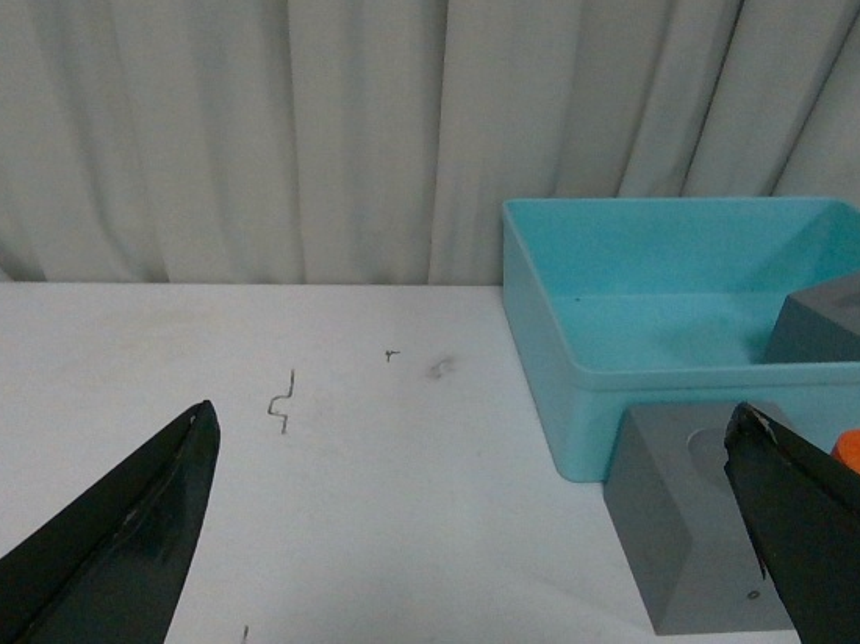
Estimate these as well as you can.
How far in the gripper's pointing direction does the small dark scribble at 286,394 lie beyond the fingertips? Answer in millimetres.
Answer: 299 millimetres
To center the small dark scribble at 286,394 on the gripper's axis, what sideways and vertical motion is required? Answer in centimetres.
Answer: 9.9 centimetres to the left; 25.3 centimetres down
